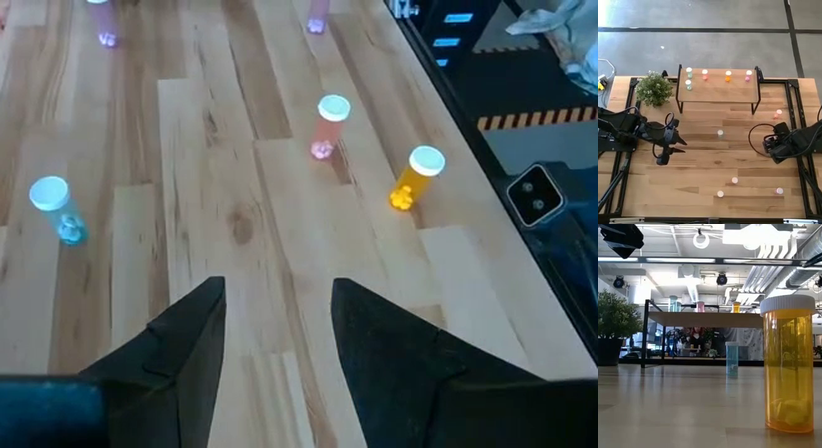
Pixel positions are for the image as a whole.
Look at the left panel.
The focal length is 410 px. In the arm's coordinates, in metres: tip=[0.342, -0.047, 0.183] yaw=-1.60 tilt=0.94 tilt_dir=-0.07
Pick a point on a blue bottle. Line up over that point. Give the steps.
Blue bottle: at (55, 208)
Where the gripper would land: (251, 416)
Offset right in the picture: about -0.143 m
Offset up in the picture: about 0.126 m
Picture right, in the arm's axes = (cos(yaw), sin(yaw)) = (cos(-1.60), sin(-1.60)) = (-0.029, -1.000)
Picture up, in the arm's axes = (-sin(yaw), cos(yaw)) = (1.000, -0.029)
Move = offset right * picture right + offset up * picture up = -0.143 * (-0.029, -1.000) + 0.126 * (1.000, -0.029) = (0.130, 0.139) m
New position = tip + move = (0.342, -0.047) + (0.130, 0.139) = (0.472, 0.092) m
Length of the move = sqrt(0.130^2 + 0.139^2) = 0.190 m
Already lined up (within 0.02 m)? 0.190 >= 0.02, so no
